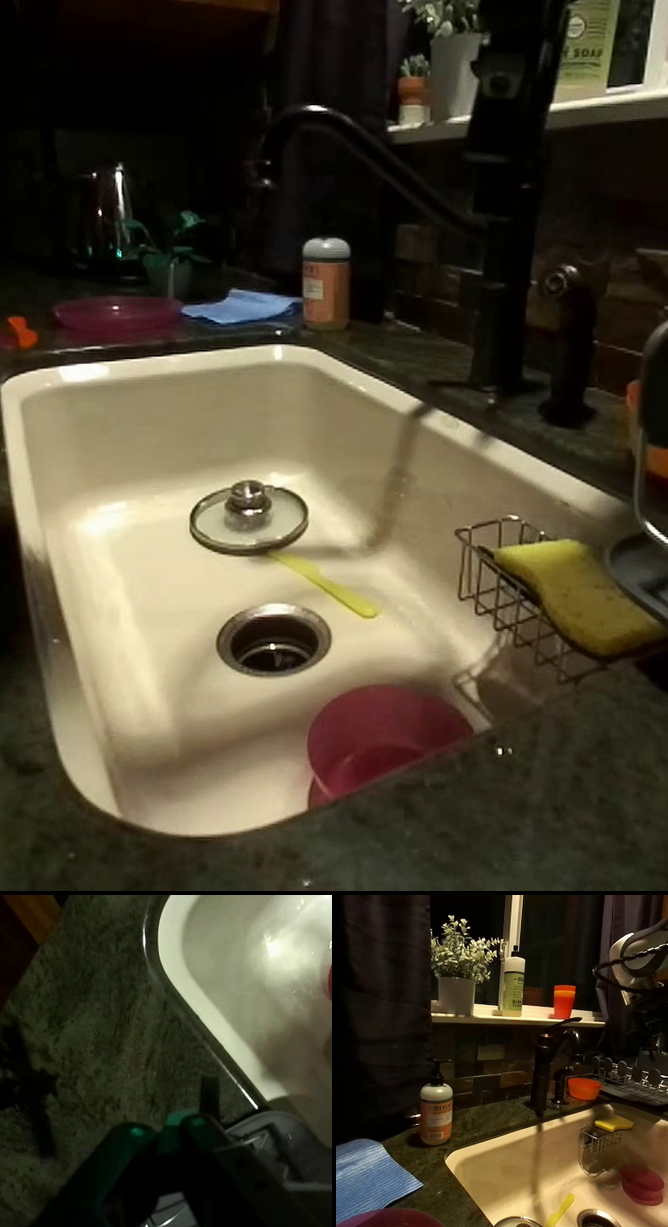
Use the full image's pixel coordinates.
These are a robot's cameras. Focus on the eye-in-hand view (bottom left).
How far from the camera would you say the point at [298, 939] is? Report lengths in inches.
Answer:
20.7 inches
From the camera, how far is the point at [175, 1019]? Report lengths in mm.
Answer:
415 millimetres
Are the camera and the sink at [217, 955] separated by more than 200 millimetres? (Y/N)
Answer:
Y
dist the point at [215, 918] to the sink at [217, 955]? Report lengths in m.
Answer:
0.043 metres
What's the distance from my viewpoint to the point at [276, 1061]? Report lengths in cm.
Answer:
44.5 centimetres
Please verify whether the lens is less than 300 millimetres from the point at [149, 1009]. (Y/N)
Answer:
N
